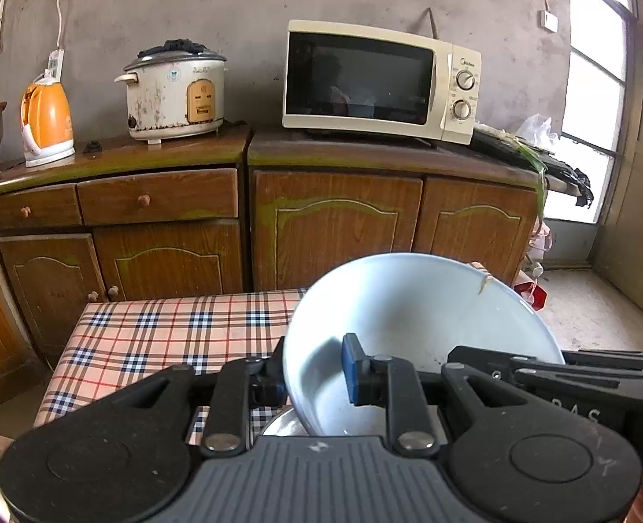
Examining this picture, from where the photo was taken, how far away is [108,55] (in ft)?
2.59

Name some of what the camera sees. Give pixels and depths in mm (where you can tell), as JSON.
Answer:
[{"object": "microwave", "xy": [379, 80], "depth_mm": 634}, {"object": "plaid table", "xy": [163, 329], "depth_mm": 501}, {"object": "metal dish", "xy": [280, 424]}, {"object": "large white bowl", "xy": [415, 316], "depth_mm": 171}, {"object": "orange kettle", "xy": [46, 120]}, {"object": "rice cooker", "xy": [174, 94], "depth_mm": 641}]

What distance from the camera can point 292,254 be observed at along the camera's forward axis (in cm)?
73.1

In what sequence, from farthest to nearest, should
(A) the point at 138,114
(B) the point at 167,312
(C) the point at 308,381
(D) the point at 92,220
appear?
(A) the point at 138,114
(D) the point at 92,220
(B) the point at 167,312
(C) the point at 308,381

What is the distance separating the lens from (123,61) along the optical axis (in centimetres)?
81.5

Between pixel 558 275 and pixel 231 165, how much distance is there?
6.355 feet

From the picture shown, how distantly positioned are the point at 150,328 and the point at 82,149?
0.65 metres

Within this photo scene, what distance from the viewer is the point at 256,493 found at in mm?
45

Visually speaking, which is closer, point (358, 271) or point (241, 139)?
point (358, 271)

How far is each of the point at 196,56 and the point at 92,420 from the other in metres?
0.81

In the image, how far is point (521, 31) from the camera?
2.980 feet

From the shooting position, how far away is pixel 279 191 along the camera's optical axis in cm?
65.5

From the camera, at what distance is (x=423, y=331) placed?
17.0cm

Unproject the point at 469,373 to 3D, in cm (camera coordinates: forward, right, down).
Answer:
(8.6, 4.4, 3.3)

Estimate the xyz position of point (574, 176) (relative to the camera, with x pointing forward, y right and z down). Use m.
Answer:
(0.756, 0.771, -0.262)

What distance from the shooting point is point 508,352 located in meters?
0.14

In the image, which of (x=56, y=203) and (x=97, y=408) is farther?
(x=56, y=203)

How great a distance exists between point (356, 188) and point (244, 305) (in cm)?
32.8
